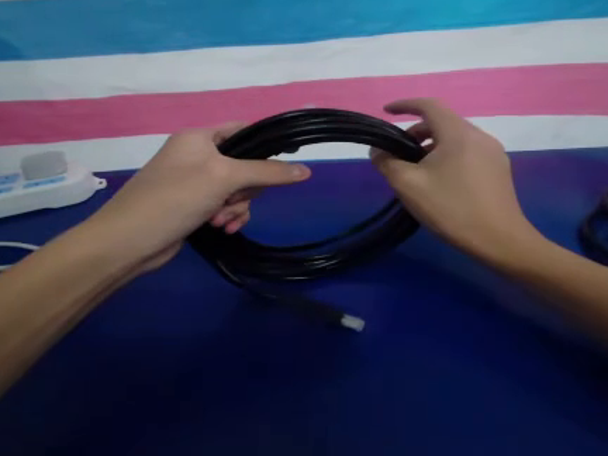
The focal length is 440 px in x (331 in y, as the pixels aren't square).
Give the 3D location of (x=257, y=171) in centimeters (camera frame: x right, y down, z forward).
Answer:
(-2.2, -3.6, 21.0)

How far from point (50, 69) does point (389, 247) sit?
1.370 feet

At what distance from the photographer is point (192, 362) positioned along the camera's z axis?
0.935ft

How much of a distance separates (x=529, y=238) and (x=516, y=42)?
31.2cm

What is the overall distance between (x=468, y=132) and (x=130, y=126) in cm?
40.2

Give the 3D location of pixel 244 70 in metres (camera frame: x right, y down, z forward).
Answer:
(-0.063, -0.216, 0.434)

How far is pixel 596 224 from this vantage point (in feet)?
1.000

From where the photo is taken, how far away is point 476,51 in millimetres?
395

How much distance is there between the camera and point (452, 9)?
1.208 ft

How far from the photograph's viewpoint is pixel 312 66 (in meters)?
0.426

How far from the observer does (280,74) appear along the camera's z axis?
435 millimetres

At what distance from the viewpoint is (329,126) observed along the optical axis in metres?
0.225

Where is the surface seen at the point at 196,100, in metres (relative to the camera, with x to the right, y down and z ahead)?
(-0.118, -0.184, 0.464)

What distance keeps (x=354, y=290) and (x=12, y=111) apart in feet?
1.504

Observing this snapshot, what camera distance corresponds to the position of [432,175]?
0.747 ft

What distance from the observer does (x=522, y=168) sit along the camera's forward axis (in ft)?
1.739
